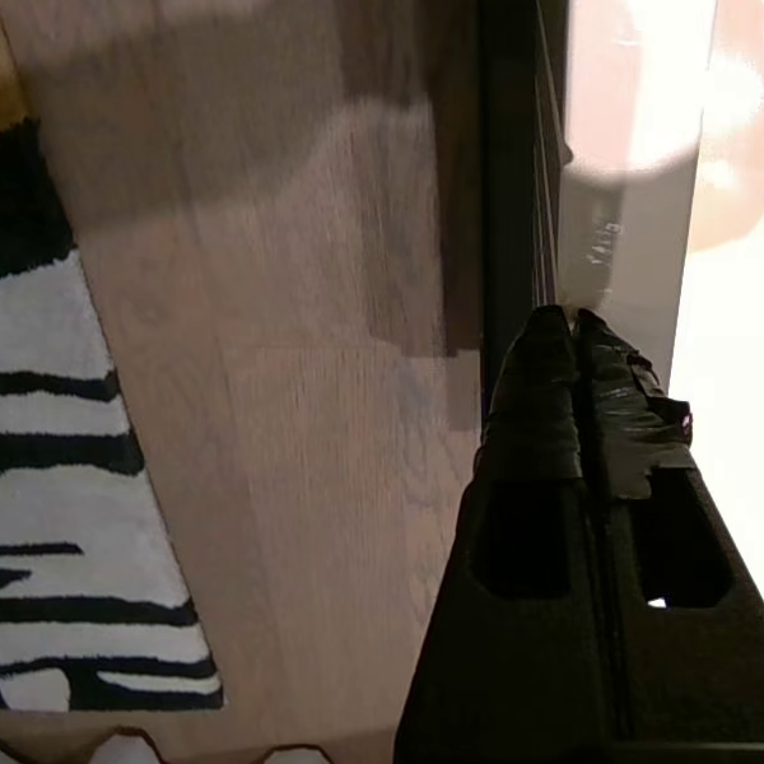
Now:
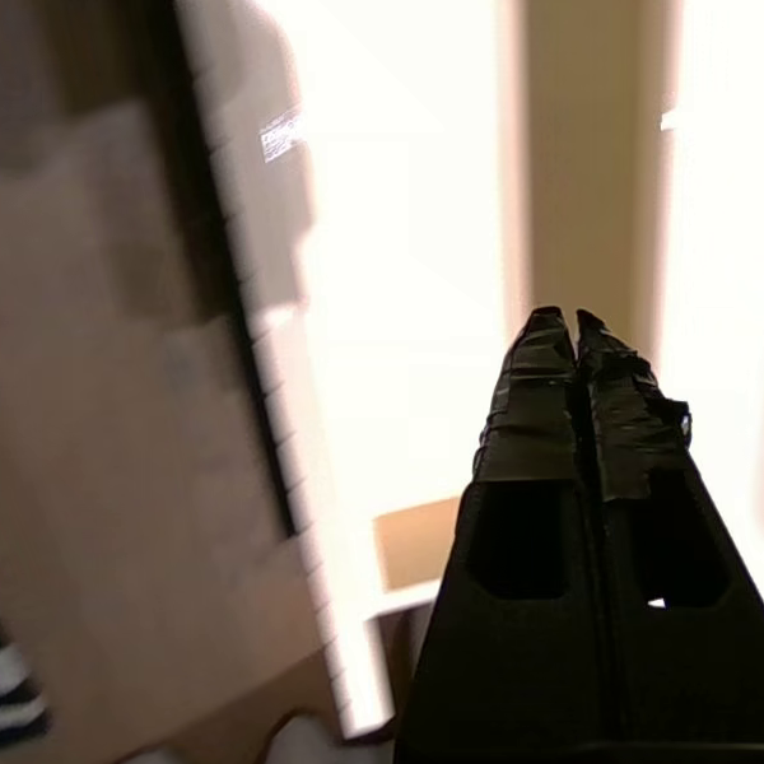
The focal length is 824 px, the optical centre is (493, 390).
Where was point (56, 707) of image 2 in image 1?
[230, 688]
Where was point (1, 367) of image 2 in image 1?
[236, 363]
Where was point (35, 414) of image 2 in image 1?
[260, 415]
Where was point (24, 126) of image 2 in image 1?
[303, 118]
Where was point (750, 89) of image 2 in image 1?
out of view
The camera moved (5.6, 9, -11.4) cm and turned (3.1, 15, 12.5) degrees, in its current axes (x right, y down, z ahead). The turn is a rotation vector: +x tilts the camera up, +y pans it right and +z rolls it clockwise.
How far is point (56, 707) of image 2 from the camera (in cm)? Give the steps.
Same point in image 1: (230, 688)
Lens distortion: small
With the camera's turn undone = (230, 688) rotated by (-3.1, -15, -12.5) degrees = (47, 862)
Parallax in y = 862 - 707 = 155 px
Pixels from centre = 862 - 390 = 472 px
Depth = (focal length * move down - pixels from centre * move ahead) / parallax = (824 * 9 - 472 * (-11.4)) / 155 = (7416 - (-5380.8)) / 155 = 12796.8 / 155 = 82.6 cm
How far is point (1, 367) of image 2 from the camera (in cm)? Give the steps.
Same point in image 1: (236, 363)
Lens distortion: small
With the camera's turn undone = (236, 363) rotated by (-3.1, -15, -12.5) degrees = (-22, 496)
Parallax in y = 496 - 367 = 129 px
Pixels from centre = 496 - 390 = 106 px
Depth = (focal length * move down - pixels from centre * move ahead) / parallax = (824 * 9 - 106 * (-11.4)) / 129 = (7416 - (-1208.4)) / 129 = 8624.4 / 129 = 66.9 cm
